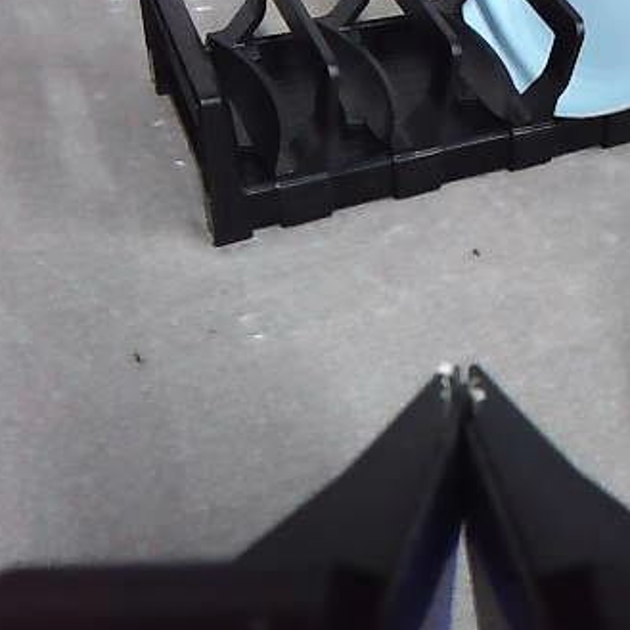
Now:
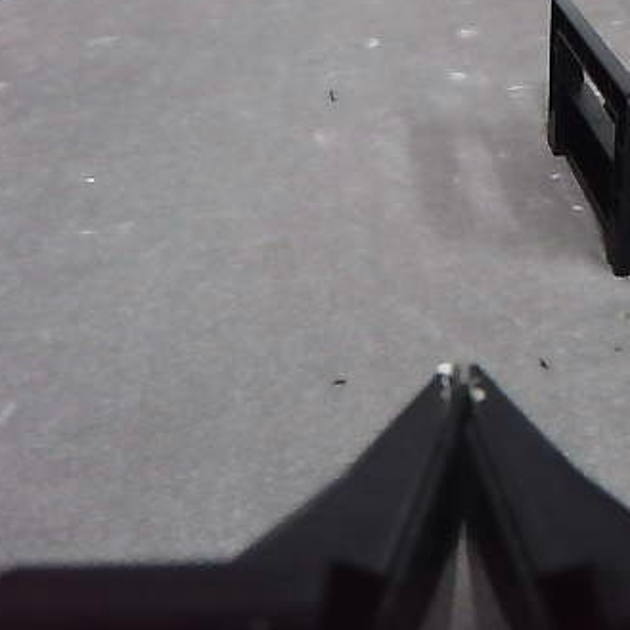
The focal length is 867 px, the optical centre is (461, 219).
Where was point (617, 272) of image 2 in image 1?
[216, 242]
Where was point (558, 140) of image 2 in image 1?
[159, 81]
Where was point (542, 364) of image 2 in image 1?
[137, 359]
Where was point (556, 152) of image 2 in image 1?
[159, 91]
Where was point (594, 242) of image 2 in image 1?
[195, 206]
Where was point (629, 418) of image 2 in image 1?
[217, 407]
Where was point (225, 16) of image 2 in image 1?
out of view
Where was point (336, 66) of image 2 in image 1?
out of view
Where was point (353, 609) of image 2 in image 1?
on the gripper
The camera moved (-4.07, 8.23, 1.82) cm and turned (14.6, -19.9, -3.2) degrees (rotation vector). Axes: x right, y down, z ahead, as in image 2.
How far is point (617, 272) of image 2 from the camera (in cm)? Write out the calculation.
Same point in image 1: (216, 242)
Lens distortion: small
Without the rotation = (216, 242) rotated by (-14.6, 19.9, 3.2) degrees = (514, 461)
Disparity in y = 461 - 272 = 189 px
Pixels from centre = 461 - 219 = 242 px
Depth = (focal length * move down - pixels from centre * move ahead) / disparity = (867 * 8.23 - 242 * 1.82) / 189 = (7135.41 - 440.44) / 189 = 6694.97 / 189 = 35.4 cm
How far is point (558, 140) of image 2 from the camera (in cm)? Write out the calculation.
Same point in image 1: (159, 81)
Lens distortion: small
Without the rotation = (159, 81) rotated by (-14.6, 19.9, 3.2) degrees = (476, 299)
Disparity in y = 299 - 140 = 159 px
Pixels from centre = 299 - 219 = 80 px
Depth = (focal length * move down - pixels from centre * move ahead) / disparity = (867 * 8.23 - 80 * 1.82) / 159 = (7135.41 - 145.6) / 159 = 6989.81 / 159 = 44.0 cm
